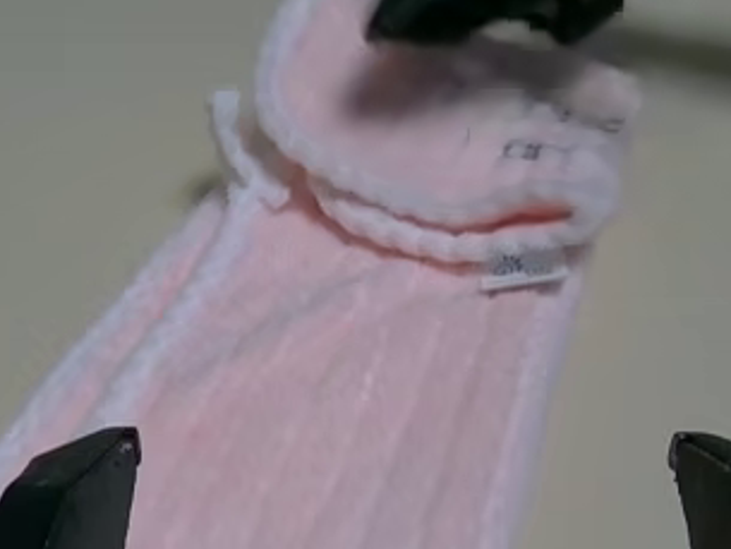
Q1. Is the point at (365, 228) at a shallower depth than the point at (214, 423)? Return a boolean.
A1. false

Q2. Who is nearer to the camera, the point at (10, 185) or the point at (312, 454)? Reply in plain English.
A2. Weighing the point at (10, 185) against the point at (312, 454) for camera distance, the nearer is the point at (312, 454).

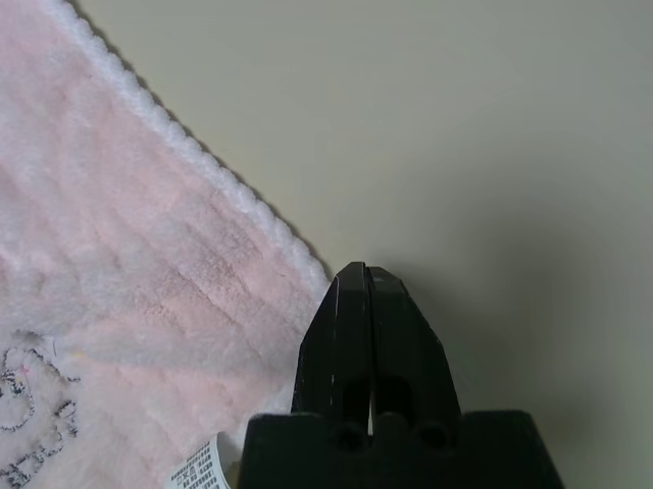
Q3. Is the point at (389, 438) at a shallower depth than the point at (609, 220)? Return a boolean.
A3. true

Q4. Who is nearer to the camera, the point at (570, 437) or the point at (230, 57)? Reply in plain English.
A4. Weighing the point at (570, 437) against the point at (230, 57) for camera distance, the nearer is the point at (570, 437).

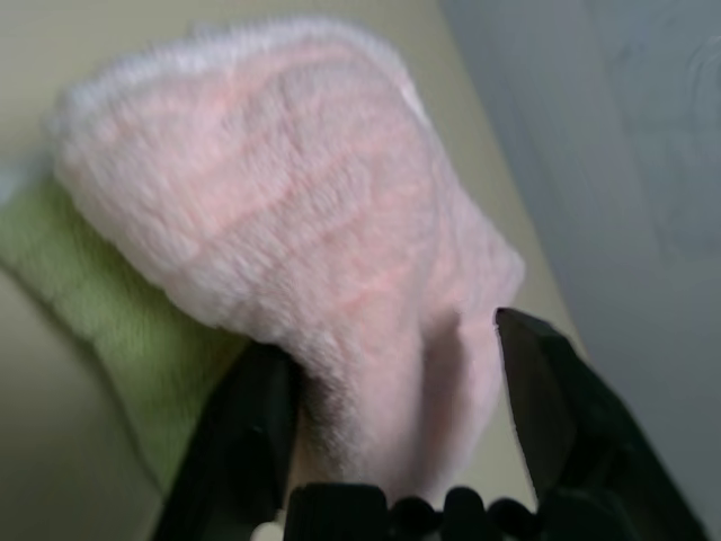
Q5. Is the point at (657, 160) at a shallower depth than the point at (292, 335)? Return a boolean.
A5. false

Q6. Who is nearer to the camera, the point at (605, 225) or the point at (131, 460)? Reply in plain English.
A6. Weighing the point at (605, 225) against the point at (131, 460) for camera distance, the nearer is the point at (131, 460).

